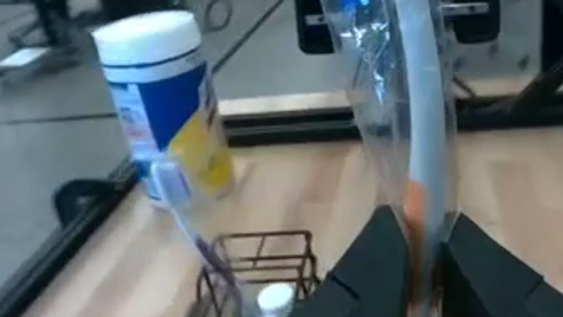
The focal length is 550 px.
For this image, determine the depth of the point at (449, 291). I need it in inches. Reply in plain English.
The point at (449, 291) is at a depth of 3.2 in.
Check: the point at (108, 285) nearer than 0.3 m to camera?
No.
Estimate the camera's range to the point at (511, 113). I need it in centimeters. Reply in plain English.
The point at (511, 113) sits 62.9 cm from the camera.
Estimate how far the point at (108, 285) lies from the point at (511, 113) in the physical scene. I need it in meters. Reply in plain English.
The distance separating the point at (511, 113) and the point at (108, 285) is roughly 0.475 m.
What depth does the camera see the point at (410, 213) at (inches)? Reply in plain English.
The point at (410, 213) has a depth from the camera of 3.8 in.
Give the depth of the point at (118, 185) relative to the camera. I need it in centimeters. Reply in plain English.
Looking through the camera, the point at (118, 185) is about 66.7 cm away.
